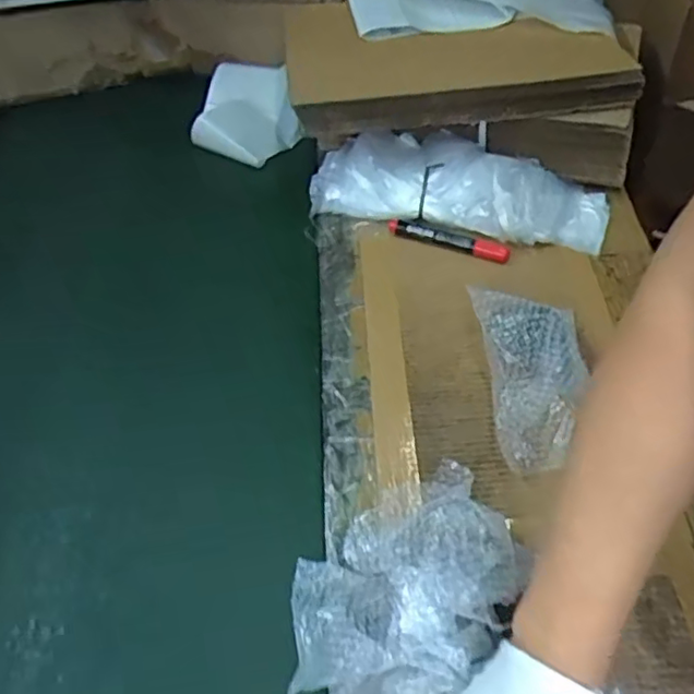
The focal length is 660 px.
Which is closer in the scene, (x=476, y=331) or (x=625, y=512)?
(x=625, y=512)

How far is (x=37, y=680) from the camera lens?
18.43 inches

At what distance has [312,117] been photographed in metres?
0.68

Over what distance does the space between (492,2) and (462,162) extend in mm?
201

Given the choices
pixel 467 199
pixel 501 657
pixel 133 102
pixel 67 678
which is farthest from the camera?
pixel 133 102

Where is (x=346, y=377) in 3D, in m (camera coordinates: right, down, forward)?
(-0.001, 0.028, 0.624)

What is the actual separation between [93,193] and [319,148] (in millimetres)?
284

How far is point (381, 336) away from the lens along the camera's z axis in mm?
647

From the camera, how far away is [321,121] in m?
0.69

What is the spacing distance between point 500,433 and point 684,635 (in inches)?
7.51

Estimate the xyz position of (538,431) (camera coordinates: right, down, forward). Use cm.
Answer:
(16.0, 7.1, 55.2)

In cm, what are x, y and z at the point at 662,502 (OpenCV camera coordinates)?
(15.7, 7.7, 32.7)

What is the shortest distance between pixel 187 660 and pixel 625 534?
31.9 centimetres

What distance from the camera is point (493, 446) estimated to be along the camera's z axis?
1.852 feet

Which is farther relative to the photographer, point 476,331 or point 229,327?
point 229,327

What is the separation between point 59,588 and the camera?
1.660ft

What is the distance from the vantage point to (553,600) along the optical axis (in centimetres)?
34.0

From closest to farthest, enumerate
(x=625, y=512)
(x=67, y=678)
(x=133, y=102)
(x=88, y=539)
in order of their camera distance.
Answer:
(x=625, y=512), (x=67, y=678), (x=88, y=539), (x=133, y=102)

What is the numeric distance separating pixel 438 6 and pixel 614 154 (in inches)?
10.80

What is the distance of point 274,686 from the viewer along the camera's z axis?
0.47 meters

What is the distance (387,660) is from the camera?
40.3cm

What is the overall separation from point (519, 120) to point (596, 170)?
10.8 cm

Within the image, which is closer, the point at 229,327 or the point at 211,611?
the point at 211,611
